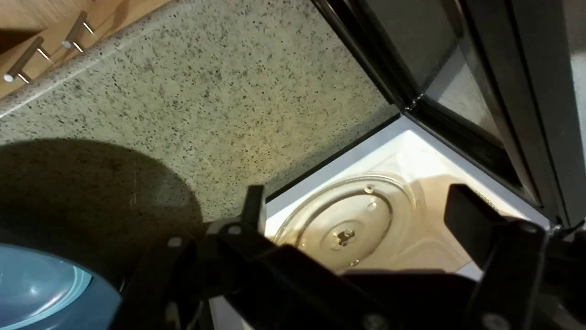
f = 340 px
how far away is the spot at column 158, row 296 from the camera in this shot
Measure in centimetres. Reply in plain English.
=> From the lens, the spot at column 158, row 296 is about 8.4 cm away.
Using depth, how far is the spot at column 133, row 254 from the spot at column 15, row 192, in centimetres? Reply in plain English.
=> A straight line from the spot at column 133, row 254 to the spot at column 15, row 192 would be 17.3 cm long.
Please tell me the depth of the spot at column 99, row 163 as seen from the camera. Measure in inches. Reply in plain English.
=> Measured from the camera, the spot at column 99, row 163 is 16.0 in away.
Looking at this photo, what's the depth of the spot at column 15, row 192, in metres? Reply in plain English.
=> From where the picture was taken, the spot at column 15, row 192 is about 0.387 m away.
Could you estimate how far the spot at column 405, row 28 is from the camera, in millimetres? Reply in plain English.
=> The z-distance from the camera to the spot at column 405, row 28 is 371 mm.
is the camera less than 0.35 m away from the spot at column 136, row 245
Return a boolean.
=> false
